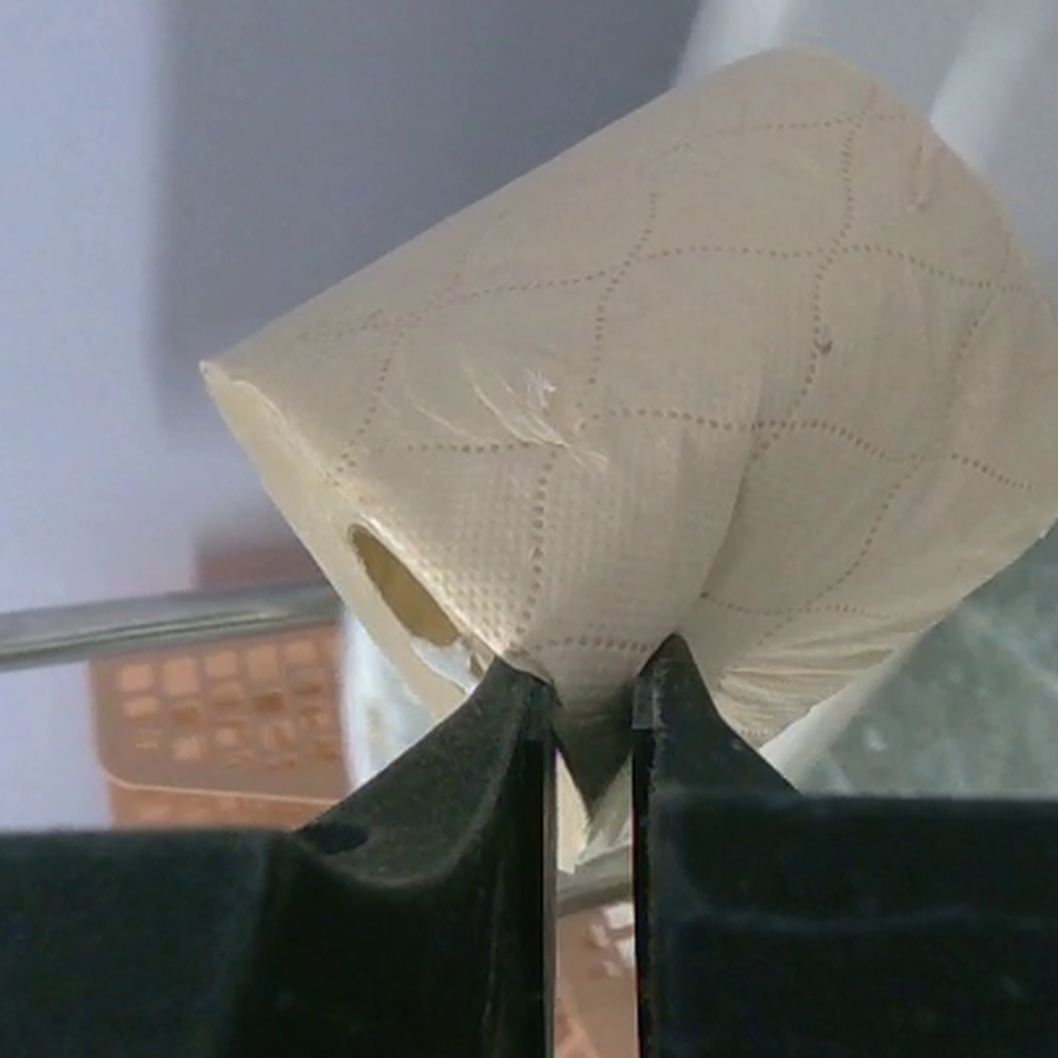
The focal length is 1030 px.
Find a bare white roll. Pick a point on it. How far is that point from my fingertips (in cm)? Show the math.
Where the fingertips would meet: pixel (635, 647), depth ≈ 14.9 cm
Bare white roll: pixel (727, 382), depth ≈ 13.7 cm
Forward = object depth - fingertip depth = 13.7 - 14.9 = -1.2 cm
Right of the fingertips ≈ 1.2 cm
Down from the fingertips ≈ -3.7 cm
Total distance = sqrt(forward^2 + right^2 + down^2) = sqrt((-1.2)^2 + 1.2^2 + (-3.7)^2) = 4.1 cm
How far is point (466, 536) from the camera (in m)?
0.13
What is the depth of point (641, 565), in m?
0.13
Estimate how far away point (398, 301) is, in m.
0.15
